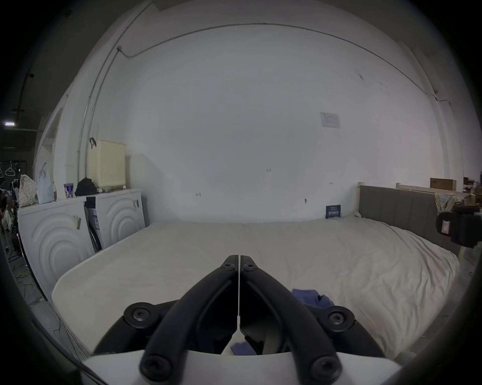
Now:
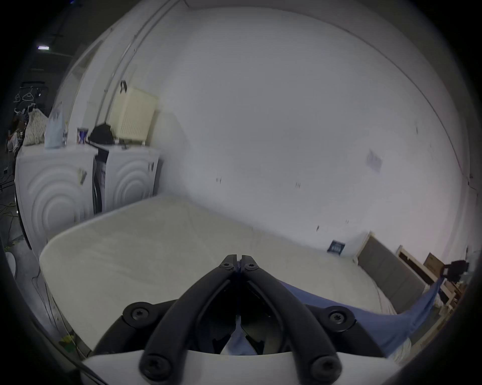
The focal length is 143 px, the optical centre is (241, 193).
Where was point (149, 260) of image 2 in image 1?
[149, 271]
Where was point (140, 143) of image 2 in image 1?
[121, 187]
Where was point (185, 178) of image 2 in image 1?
[170, 204]
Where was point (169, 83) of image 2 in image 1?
[129, 128]
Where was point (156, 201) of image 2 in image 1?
[148, 229]
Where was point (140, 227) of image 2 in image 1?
[137, 250]
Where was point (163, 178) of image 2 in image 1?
[151, 213]
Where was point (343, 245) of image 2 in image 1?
[338, 206]
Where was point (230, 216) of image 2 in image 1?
[221, 223]
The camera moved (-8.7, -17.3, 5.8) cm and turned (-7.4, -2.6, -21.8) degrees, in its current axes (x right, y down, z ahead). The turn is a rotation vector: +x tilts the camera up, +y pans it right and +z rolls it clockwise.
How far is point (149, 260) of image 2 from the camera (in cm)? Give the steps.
Match in image 1: (149, 271)
Lens distortion: too large to triangulate
Depth ≈ 47.4 cm
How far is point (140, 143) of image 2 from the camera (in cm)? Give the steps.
Match in image 1: (121, 187)
Lens distortion: too large to triangulate
Depth ≈ 111.7 cm
